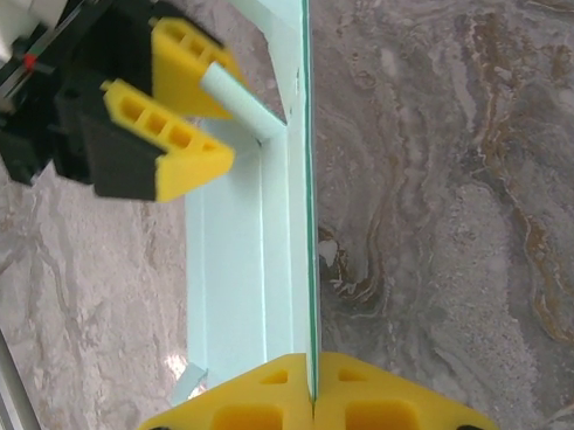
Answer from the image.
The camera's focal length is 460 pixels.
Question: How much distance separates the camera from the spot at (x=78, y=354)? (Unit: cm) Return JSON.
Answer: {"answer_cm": 42.5}

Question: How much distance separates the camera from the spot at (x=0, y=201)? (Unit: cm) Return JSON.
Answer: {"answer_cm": 53.2}

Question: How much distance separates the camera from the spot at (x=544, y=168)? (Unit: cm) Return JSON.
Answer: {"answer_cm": 32.6}

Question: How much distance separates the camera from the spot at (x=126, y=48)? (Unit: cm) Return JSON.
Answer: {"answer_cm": 23.7}

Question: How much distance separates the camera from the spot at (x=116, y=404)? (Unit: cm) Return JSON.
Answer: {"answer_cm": 39.5}

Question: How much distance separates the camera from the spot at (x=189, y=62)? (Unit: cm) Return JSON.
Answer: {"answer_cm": 23.1}

